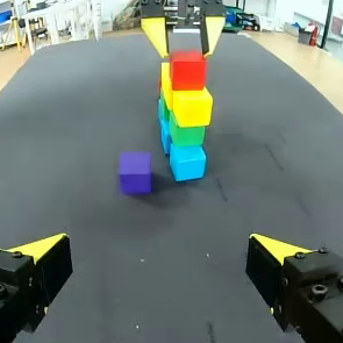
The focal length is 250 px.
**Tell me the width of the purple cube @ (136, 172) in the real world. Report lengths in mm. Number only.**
30

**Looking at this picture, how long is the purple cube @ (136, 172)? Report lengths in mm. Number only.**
43

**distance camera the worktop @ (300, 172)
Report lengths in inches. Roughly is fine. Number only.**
11

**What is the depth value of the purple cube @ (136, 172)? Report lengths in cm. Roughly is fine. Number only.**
23

